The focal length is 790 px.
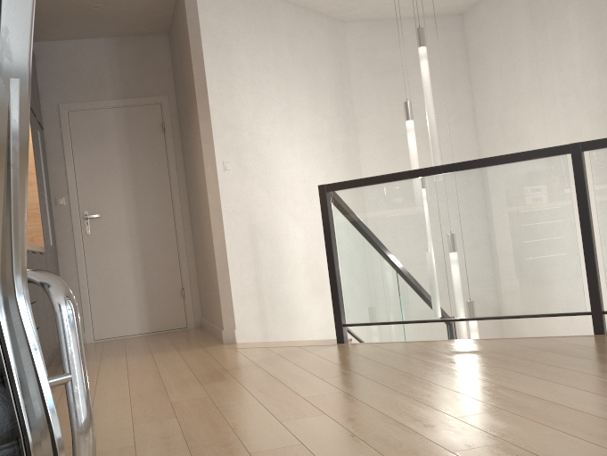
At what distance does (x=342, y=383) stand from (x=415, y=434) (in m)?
1.05

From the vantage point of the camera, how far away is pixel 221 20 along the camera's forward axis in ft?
19.3

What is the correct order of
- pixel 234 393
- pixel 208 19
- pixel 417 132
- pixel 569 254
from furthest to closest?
pixel 417 132
pixel 208 19
pixel 569 254
pixel 234 393

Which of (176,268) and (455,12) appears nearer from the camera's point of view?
(176,268)

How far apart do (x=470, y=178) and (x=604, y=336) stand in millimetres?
1103

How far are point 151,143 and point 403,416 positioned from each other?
4836 millimetres

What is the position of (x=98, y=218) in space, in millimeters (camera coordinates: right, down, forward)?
(-1828, -88, 6975)

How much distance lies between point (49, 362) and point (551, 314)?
3433 millimetres

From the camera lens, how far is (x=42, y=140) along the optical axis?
262 inches

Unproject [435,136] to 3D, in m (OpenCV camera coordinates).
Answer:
(0.94, -0.66, 5.71)

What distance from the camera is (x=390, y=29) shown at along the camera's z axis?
7.70 meters

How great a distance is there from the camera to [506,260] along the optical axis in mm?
4412

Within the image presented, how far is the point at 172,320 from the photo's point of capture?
7087mm

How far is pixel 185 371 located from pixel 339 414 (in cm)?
175

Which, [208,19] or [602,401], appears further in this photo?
[208,19]

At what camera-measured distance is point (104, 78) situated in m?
7.05

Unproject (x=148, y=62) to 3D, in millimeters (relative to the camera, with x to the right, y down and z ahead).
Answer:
(-1412, -1501, 7143)

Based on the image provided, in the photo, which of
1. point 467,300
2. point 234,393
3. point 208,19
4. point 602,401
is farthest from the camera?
point 208,19

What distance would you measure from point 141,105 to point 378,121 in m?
2.25

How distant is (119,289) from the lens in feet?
22.9

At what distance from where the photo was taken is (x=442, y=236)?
4599mm

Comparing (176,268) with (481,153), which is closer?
(176,268)

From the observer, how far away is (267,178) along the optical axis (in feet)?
20.3
